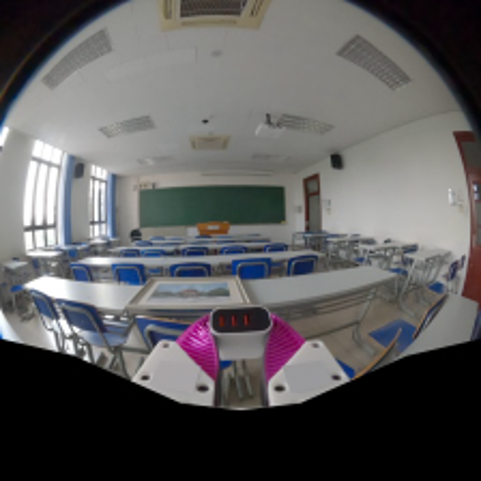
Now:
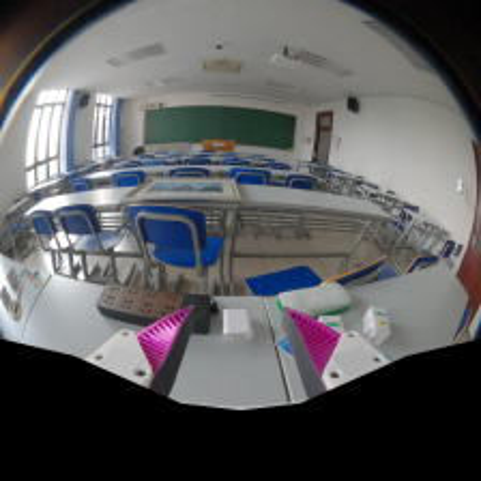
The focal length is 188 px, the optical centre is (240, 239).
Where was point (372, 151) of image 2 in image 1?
[362, 205]
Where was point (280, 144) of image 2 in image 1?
[272, 219]
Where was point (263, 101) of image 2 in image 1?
[251, 177]
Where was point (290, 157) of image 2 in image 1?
[285, 231]
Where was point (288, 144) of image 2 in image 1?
[281, 217]
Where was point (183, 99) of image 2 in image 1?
[175, 180]
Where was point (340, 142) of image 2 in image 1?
[330, 205]
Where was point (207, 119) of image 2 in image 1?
[199, 200]
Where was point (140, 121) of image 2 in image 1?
[135, 201]
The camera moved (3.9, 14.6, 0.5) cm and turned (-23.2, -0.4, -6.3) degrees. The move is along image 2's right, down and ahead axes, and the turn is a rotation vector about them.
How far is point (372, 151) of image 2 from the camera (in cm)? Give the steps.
In image 1: (362, 205)
Lens distortion: too large to triangulate
Estimated depth ≈ 314.0 cm
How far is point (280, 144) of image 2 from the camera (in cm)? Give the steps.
In image 1: (272, 219)
Lens distortion: too large to triangulate
Estimated depth ≈ 616.0 cm
